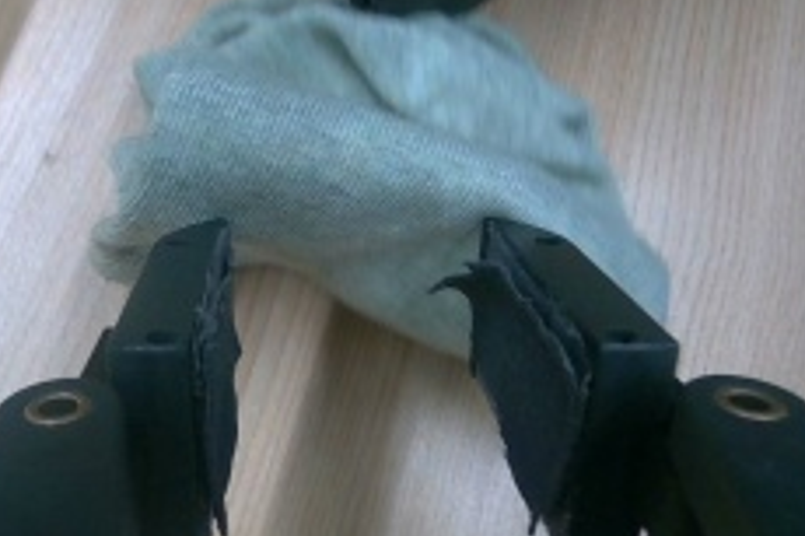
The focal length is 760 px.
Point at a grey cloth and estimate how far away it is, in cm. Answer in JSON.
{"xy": [358, 127], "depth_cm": 10.2}
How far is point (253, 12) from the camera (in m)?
0.131
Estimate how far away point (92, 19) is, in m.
0.156
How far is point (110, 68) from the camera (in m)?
0.153
